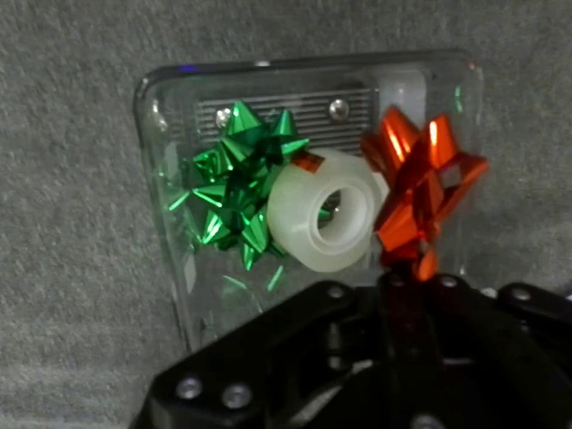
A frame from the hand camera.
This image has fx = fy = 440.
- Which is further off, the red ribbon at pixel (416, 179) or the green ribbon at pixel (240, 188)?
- The green ribbon
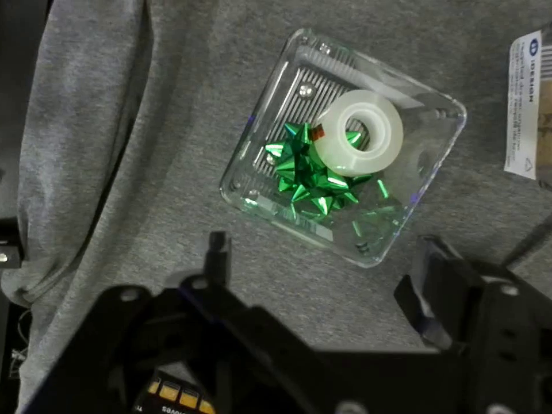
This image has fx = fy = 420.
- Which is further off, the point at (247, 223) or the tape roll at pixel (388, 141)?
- The point at (247, 223)
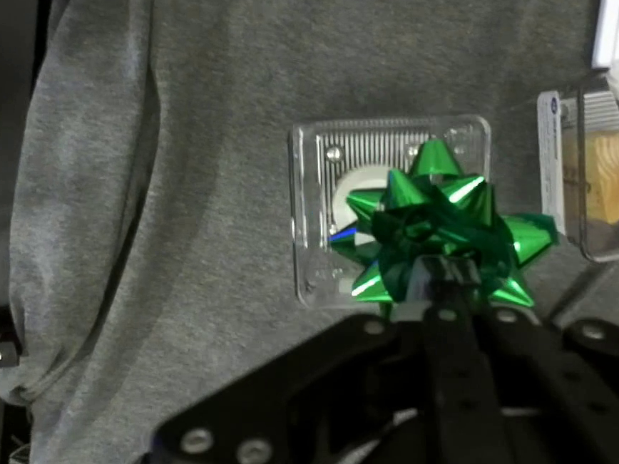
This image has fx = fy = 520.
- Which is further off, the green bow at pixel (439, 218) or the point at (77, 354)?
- The point at (77, 354)
